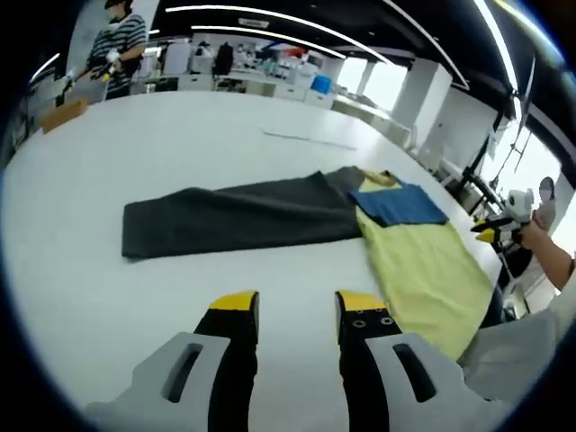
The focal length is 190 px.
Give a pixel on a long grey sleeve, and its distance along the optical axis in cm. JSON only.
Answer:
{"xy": [238, 216], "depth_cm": 22.3}

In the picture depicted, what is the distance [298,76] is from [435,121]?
334.8cm

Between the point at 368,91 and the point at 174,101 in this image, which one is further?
the point at 368,91

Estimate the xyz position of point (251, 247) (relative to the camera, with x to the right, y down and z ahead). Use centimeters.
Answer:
(-4.7, 3.7, 19.6)

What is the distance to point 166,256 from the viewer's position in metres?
0.156

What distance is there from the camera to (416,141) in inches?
112.90

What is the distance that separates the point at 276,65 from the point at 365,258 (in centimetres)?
593.6

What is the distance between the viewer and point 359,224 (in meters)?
0.265

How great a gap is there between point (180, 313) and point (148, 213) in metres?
0.131

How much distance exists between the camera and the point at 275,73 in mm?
4297

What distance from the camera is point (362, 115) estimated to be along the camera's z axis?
272.1cm

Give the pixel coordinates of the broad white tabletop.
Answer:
[108, 297]

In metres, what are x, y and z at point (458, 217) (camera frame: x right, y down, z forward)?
(0.529, 0.018, 0.452)

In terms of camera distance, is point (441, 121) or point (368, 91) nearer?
point (441, 121)

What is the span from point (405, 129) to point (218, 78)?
10.059 feet

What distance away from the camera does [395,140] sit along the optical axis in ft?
9.807

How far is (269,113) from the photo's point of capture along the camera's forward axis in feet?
2.018

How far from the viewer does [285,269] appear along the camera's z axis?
0.616 feet

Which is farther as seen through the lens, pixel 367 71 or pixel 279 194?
pixel 367 71
